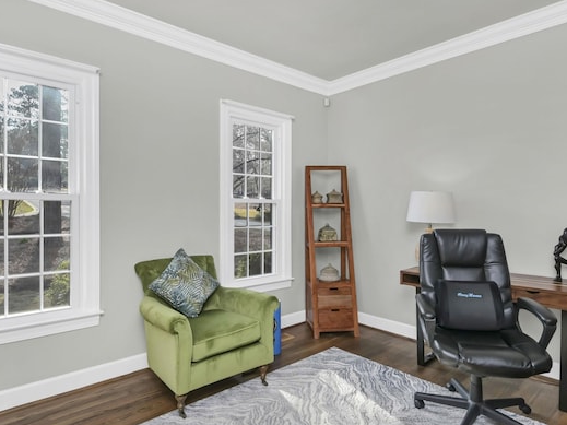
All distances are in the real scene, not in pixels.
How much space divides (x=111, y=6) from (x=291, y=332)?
11.0 feet

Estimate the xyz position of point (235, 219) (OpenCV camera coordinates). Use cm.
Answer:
(-49, 7, 373)

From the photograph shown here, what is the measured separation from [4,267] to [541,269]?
393 centimetres

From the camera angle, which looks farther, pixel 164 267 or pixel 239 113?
pixel 239 113

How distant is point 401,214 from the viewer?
3.90 metres

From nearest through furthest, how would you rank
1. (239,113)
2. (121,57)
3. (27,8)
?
(27,8), (121,57), (239,113)

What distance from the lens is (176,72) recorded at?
3168 millimetres

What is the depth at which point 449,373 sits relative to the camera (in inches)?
118

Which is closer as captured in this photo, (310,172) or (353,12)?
(353,12)

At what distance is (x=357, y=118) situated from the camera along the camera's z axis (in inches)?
168

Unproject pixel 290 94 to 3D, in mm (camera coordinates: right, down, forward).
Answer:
(67, -1311, 4123)

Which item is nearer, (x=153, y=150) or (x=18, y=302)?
(x=18, y=302)

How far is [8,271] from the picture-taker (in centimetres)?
240

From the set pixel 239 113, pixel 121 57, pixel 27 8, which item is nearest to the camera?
pixel 27 8

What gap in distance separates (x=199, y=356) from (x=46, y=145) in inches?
71.6

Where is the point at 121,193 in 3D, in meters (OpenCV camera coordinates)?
(-1.27, -0.15, 2.84)

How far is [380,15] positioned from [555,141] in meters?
1.67

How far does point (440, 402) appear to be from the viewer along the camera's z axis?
93.4 inches

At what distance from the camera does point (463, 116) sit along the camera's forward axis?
11.3 ft

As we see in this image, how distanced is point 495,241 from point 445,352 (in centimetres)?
96

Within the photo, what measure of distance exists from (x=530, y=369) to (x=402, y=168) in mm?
2295

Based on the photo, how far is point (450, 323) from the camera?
2.47m

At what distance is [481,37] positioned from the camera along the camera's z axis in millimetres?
3283
